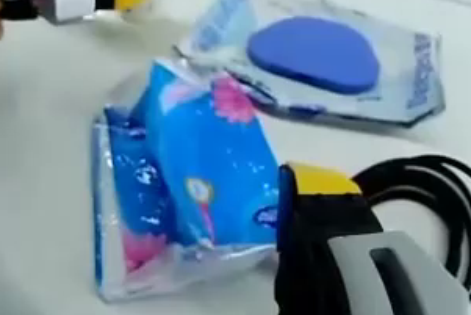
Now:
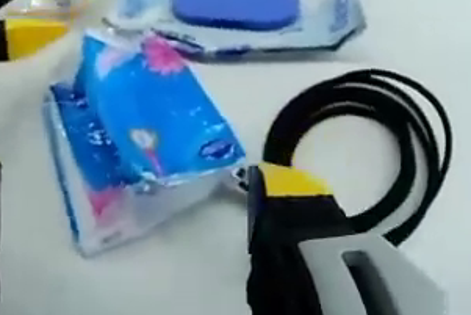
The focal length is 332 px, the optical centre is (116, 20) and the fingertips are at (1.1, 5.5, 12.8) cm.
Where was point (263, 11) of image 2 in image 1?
[342, 72]
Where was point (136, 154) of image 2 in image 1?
[189, 206]
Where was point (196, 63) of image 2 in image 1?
[266, 115]
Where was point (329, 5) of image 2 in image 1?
[409, 78]
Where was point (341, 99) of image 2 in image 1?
[407, 182]
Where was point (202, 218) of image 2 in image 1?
[242, 284]
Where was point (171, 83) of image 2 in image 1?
[237, 133]
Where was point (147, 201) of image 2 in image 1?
[194, 266]
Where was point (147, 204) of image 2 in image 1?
[192, 268]
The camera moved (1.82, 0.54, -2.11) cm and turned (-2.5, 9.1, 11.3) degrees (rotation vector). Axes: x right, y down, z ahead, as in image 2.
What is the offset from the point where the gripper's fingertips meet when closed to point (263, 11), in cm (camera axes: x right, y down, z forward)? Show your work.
Match in image 1: (342, 72)
Lens distortion: too large to triangulate
Estimated depth ≈ 23.6 cm
Right of the camera ≈ 11.3 cm
Down from the camera ≈ -0.7 cm
Offset = (right, down, depth) - fingertips = (11.3, -0.7, 23.6) - (1.1, 5.5, 12.8) = (10.2, -6.2, 10.8) cm
Between the fingers? no
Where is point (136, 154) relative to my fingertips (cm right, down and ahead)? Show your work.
Match in image 1: (189, 206)
Lens distortion: too large to triangulate
Estimated depth ≈ 15.4 cm
Right of the camera ≈ 1.0 cm
Down from the camera ≈ 6.6 cm
Offset = (right, down, depth) - fingertips = (1.0, 6.6, 15.4) - (1.1, 5.5, 12.8) = (-0.1, 1.1, 2.6) cm
Between the fingers? no
